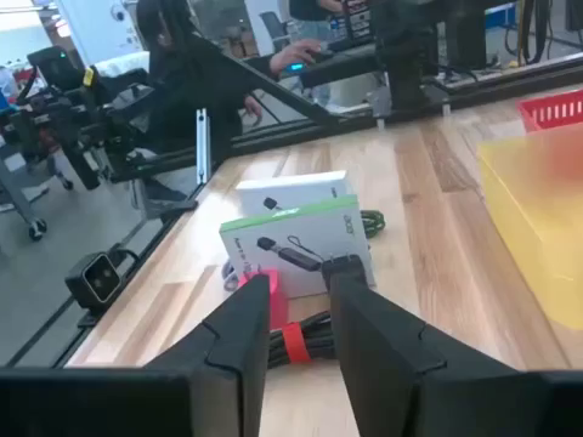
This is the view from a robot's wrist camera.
Estimate the distance between the camera and the pink block at <279, 308>.
Approximately 32.1 cm.
Forward distance along the gripper's pointing direction, fingertips to the box at <282, 240>?
Approximately 20.3 cm.
